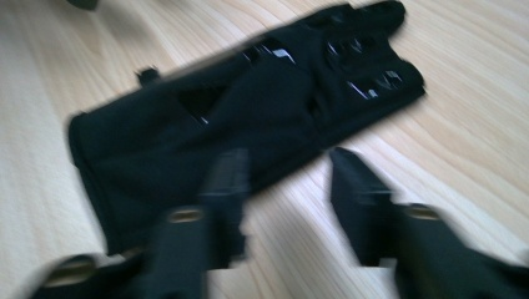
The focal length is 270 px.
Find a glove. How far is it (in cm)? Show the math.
Pixel: (300, 87)
Opposite edges: (85, 185), (387, 43)
Size in the image = √((387 − 85)² + (185 − 43)²) = 334 px
Real size ≈ 19.1 cm
Distance from the camera = focal length × real size / size in the image = 270 × 19.1 / 334 = 15.4 cm
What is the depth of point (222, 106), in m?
0.14
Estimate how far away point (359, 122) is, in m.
0.15
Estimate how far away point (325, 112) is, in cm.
14.3
